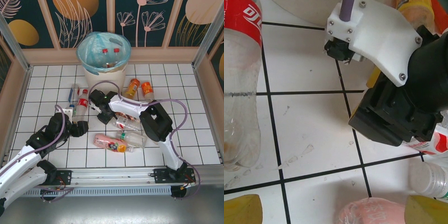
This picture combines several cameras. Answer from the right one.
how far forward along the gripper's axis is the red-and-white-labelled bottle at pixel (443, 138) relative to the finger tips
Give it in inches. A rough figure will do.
6 in
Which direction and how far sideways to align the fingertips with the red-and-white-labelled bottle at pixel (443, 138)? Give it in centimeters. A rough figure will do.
Right: 13 cm
